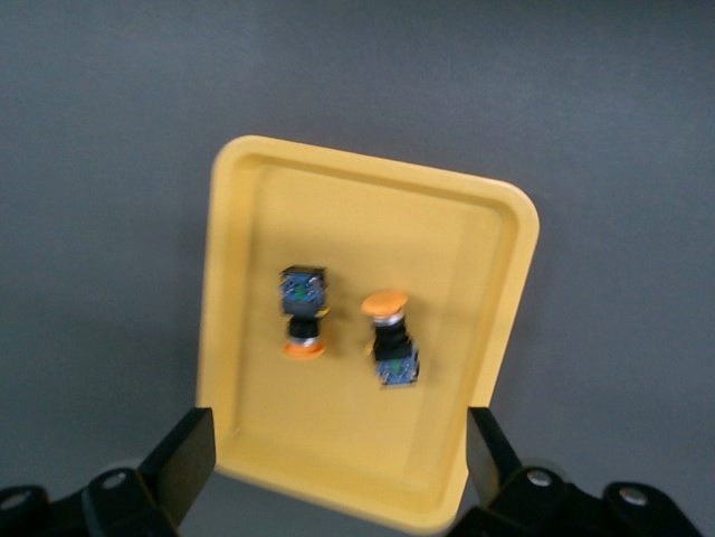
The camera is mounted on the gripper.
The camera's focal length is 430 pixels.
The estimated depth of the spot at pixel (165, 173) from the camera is 404 millimetres.
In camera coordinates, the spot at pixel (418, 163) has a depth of 357 millimetres.
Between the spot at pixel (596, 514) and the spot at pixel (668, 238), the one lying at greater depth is the spot at pixel (668, 238).
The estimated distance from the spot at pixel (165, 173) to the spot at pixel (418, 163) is 235 millimetres.
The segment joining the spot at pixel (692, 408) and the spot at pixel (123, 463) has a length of 582 millimetres.
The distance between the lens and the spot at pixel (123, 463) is 499 millimetres.
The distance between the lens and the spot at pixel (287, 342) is 390 millimetres.
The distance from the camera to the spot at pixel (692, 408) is 359 millimetres.
